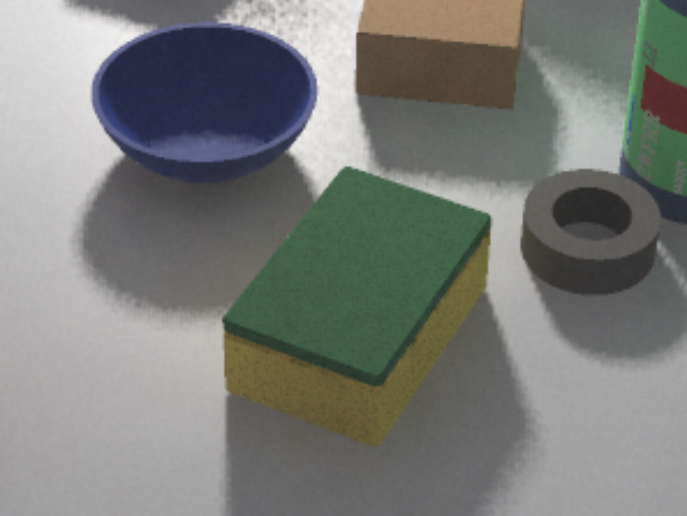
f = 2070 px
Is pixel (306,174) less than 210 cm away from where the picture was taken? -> Yes.
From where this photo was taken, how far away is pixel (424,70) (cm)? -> 89
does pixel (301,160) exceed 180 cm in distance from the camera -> No.
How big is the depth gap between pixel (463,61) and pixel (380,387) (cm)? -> 15
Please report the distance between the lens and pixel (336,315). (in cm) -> 75
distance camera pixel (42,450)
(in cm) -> 75
